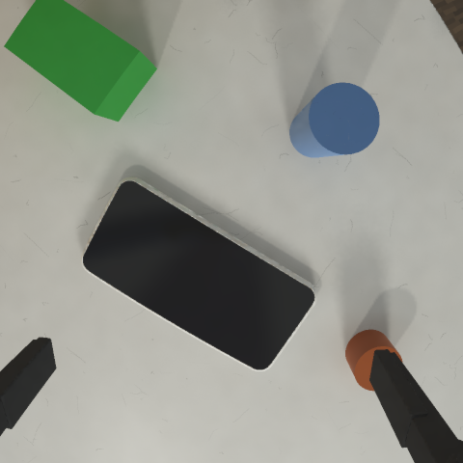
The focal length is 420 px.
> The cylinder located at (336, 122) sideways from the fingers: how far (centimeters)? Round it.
Right 5 cm
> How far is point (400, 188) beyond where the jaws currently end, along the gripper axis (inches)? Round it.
5 in
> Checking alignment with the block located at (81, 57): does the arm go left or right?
Left
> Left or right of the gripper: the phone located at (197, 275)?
Left
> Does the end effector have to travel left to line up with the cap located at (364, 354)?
No
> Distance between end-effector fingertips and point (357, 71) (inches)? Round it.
8 in
